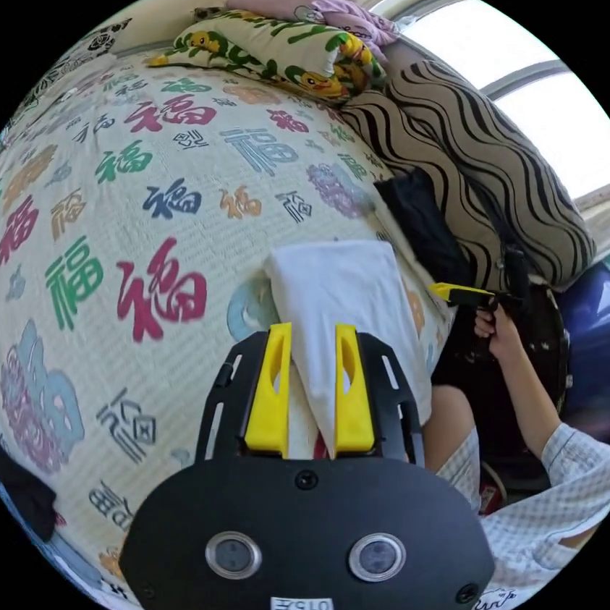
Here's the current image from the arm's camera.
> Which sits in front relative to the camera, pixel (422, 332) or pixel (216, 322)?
Pixel (216, 322).
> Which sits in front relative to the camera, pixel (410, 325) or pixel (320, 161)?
Pixel (410, 325).
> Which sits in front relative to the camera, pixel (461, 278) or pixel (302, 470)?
Pixel (302, 470).
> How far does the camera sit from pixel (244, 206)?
About 28.2 centimetres.
